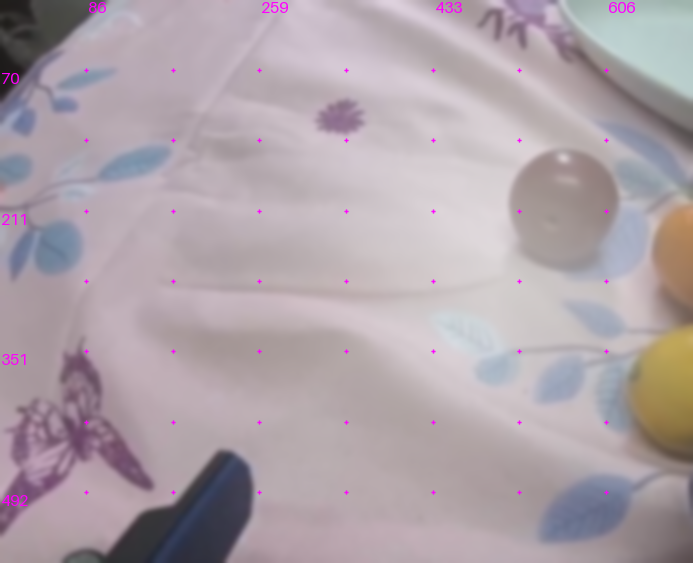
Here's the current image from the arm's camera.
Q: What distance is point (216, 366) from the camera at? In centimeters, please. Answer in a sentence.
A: It's 17.4 cm away.
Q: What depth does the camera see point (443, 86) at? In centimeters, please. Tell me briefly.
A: About 26.7 cm from the camera.
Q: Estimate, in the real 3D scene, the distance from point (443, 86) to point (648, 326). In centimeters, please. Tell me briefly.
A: Just about 16.9 cm.
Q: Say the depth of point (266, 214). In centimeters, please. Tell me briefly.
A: Close to 22.1 cm.
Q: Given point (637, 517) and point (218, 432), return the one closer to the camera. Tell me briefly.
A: Point (637, 517), it seems.
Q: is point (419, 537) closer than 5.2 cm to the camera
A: no
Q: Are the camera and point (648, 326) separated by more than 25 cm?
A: no
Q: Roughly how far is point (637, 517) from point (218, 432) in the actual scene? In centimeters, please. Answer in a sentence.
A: The distance is about 12.2 cm.
